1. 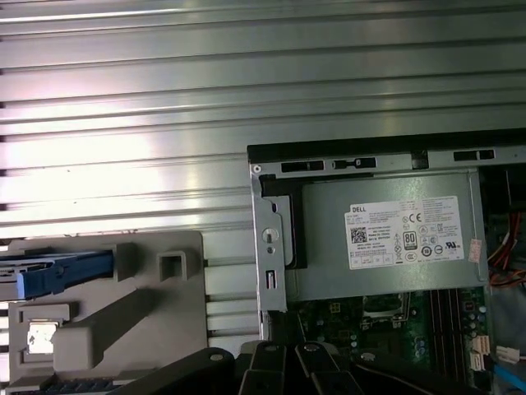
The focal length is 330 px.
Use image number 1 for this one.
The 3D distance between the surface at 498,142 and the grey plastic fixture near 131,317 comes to 33.6cm.
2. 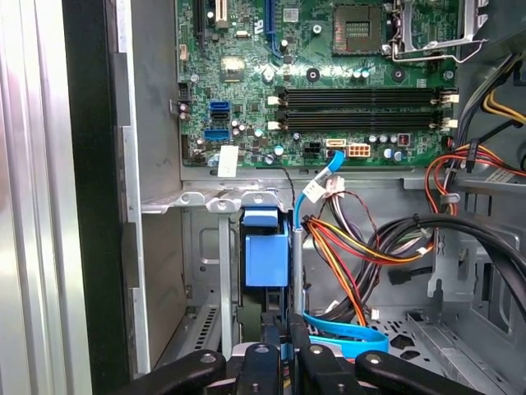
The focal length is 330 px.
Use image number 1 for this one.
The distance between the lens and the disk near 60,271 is 23.9cm.
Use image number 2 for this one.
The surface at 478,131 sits 29.8cm from the camera.
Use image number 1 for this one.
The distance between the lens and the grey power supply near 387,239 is 21.4cm.
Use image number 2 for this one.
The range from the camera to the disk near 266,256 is 16.3cm.
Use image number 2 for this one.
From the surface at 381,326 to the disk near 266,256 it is 20.4cm.
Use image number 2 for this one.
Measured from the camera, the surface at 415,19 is 27.9cm away.
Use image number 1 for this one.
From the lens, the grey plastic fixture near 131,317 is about 31.5cm away.
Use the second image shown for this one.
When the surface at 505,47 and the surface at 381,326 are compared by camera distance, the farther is the surface at 381,326.
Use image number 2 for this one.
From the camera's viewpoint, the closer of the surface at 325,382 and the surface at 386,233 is the surface at 325,382.
